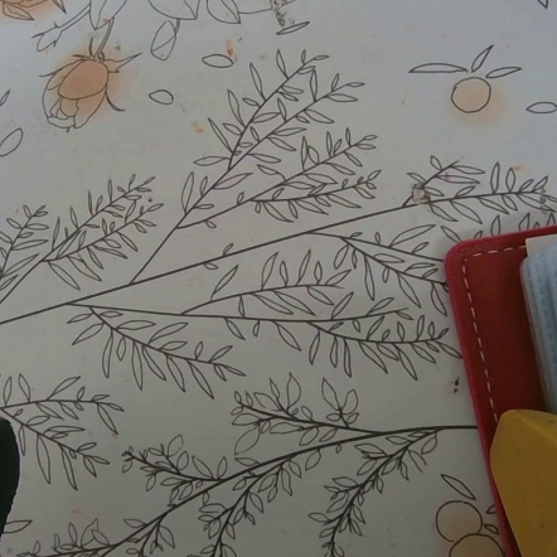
Prompt: Which one, up or down in the camera frame, makes the tool point straight at the card holder near (475, 332)?
Response: Up.

Prompt: Depth reading at the card holder near (475, 332)?
Response: 10.0 centimeters.

Prompt: Sideways move to line up with the card holder near (475, 332), please.
Response: Right: 4.5 centimeters.

